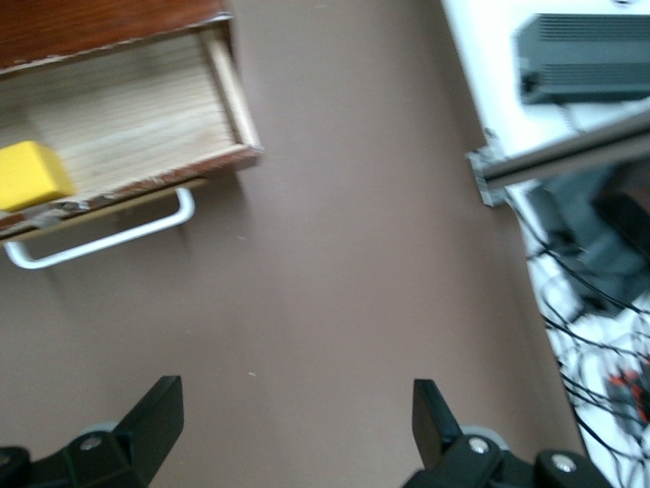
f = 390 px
How much approach distance remains between the fingertips and the handle? In millimeters, please.
219 millimeters

Horizontal alignment with the handle requires moving which way, left or right?
Left

Break down the path from the hand to the yellow block into its three gripper-frame parts. In millimeters, please.
241 millimeters to the left, 97 millimeters up, 188 millimeters forward

